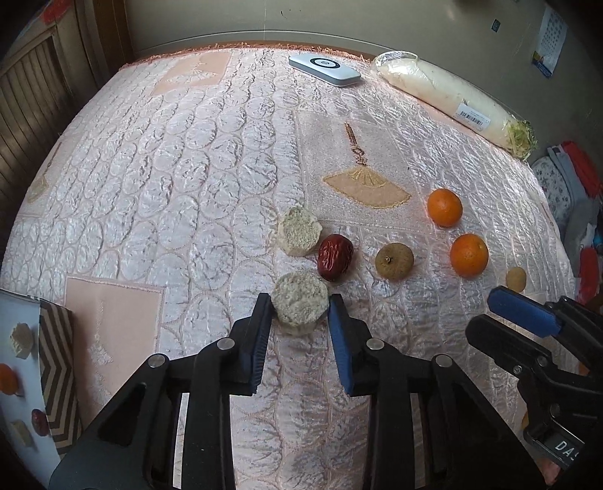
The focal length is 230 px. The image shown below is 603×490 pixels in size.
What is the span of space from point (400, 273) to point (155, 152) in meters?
0.224

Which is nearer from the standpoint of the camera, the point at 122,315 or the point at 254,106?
the point at 122,315

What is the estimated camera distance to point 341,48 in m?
0.342

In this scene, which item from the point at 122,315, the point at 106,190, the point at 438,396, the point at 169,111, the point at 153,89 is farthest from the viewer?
the point at 153,89

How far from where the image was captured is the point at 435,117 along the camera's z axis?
0.255 meters

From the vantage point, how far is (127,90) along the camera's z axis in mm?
225

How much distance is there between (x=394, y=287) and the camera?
0.145m

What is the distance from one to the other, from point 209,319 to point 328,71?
306 mm

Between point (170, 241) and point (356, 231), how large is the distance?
0.128m

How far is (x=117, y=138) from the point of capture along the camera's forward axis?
0.577ft

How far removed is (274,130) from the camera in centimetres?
19.6

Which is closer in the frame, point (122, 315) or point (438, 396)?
point (438, 396)

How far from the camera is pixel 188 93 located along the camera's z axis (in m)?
0.216

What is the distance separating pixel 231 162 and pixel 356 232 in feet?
0.362

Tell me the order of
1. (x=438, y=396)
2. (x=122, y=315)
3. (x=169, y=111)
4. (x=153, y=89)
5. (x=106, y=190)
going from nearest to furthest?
(x=438, y=396)
(x=122, y=315)
(x=106, y=190)
(x=169, y=111)
(x=153, y=89)

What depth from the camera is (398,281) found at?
0.148 meters

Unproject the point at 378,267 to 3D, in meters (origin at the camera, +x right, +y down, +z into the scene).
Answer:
(0.050, 0.013, 0.140)

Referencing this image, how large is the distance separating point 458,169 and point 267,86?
0.809 ft

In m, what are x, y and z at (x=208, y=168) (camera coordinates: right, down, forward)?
(-0.072, -0.063, 0.169)

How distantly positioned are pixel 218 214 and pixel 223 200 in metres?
0.012

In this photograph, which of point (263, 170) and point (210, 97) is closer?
point (263, 170)

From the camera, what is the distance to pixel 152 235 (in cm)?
13.9

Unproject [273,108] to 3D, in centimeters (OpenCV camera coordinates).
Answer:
(-2.5, -14.2, 20.9)
